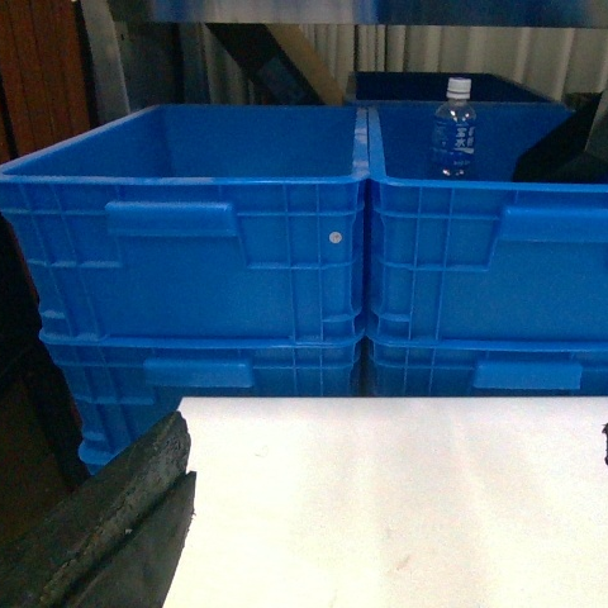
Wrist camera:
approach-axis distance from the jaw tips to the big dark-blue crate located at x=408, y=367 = 33 cm.
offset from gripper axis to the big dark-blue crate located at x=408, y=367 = Right: 4 cm, down: 23 cm.
